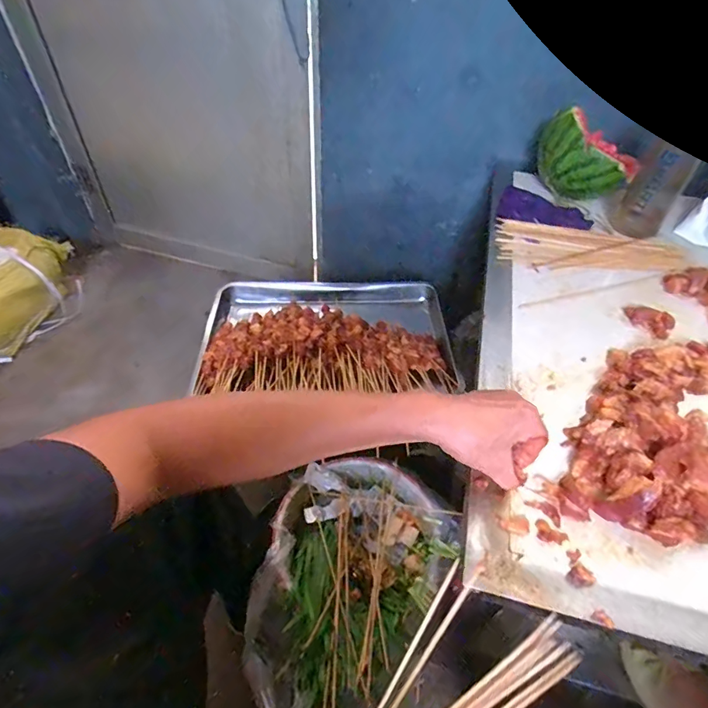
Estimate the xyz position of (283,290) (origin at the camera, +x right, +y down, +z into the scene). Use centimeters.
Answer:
(-15.2, -13.8, 93.2)

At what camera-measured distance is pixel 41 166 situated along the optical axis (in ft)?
3.997

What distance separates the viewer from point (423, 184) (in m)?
1.046

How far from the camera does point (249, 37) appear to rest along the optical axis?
1036mm

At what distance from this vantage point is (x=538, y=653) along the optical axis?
286 millimetres

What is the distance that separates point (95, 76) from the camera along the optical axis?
1.094m

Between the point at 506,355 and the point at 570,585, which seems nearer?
the point at 570,585

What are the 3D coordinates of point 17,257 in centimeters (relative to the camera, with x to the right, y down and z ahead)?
(-84.4, -24.1, 108.1)

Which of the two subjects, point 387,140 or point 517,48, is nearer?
point 517,48

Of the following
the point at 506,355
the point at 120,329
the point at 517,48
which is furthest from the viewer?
the point at 120,329

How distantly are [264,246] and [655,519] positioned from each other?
1325mm

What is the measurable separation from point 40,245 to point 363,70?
0.922 m

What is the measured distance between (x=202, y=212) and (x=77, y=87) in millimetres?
433

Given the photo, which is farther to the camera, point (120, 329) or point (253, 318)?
point (120, 329)

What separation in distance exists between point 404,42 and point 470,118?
202 mm

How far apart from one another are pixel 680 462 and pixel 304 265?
4.034 ft

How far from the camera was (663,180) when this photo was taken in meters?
0.659

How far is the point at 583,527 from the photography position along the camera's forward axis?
0.388 meters

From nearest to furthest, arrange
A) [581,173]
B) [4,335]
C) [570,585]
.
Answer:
[570,585], [581,173], [4,335]

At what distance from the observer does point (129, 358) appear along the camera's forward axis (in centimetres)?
122.4

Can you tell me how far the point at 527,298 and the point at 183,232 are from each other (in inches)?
47.07

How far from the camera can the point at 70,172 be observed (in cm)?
125.5

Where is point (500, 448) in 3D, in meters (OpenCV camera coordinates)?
(0.127, 0.082, 0.372)
